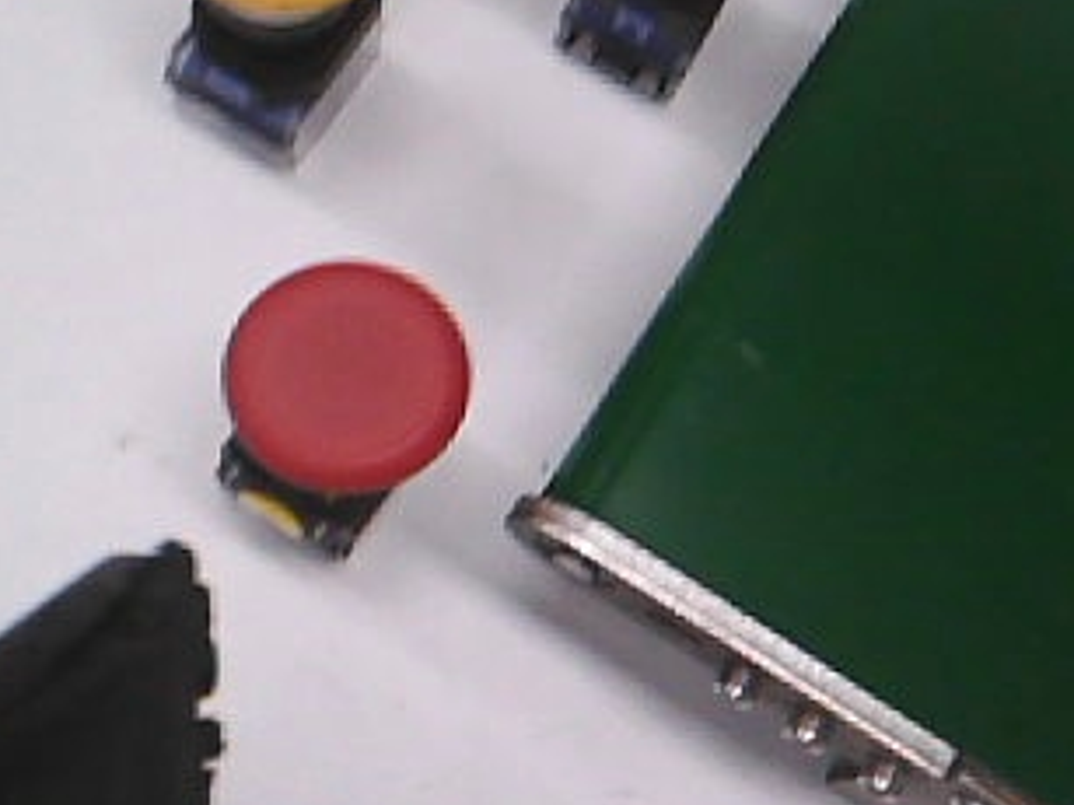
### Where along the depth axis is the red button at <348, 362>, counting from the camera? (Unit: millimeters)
270

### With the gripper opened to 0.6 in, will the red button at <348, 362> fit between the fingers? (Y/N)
N

